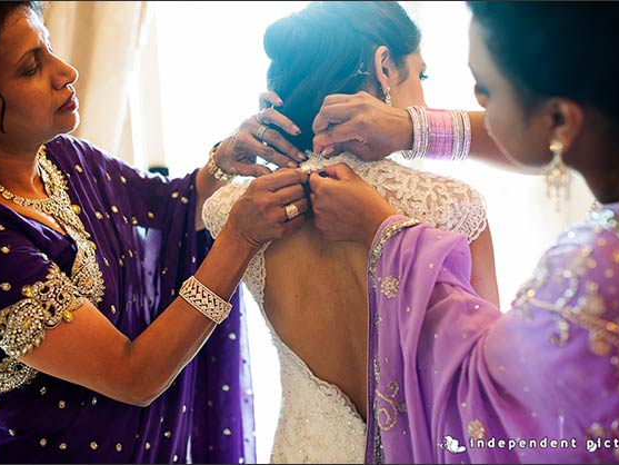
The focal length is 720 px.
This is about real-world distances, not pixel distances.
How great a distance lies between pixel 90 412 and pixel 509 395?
2.77 feet

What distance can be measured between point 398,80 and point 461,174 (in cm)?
91

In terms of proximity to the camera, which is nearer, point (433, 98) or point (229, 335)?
point (229, 335)

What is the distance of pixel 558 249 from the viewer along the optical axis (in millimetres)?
826

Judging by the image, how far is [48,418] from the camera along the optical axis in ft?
4.46

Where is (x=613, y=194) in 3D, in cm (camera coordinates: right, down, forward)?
(35, -4, 81)

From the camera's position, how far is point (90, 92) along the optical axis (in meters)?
2.16

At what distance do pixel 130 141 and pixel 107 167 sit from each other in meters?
0.79

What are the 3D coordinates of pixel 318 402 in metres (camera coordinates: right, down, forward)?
(0.02, 0.30, 1.26)

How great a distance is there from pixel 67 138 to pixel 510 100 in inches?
40.5

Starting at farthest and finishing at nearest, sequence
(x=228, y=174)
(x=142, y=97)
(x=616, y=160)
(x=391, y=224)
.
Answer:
(x=142, y=97), (x=228, y=174), (x=391, y=224), (x=616, y=160)

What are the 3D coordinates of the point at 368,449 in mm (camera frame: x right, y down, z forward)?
(94, 347, 1152)

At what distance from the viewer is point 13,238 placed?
124 centimetres

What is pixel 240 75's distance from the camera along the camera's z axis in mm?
2238

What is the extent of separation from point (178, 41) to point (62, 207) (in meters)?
1.12

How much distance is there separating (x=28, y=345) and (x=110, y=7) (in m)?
1.29

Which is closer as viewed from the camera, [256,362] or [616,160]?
[616,160]

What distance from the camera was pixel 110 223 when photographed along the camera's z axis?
1.50m

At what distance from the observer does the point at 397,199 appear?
44.5 inches

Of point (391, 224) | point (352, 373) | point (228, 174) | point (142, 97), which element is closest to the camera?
point (391, 224)

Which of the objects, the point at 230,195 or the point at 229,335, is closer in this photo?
the point at 230,195

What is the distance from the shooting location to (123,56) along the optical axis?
217 cm

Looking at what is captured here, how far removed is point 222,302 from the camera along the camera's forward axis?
1244mm
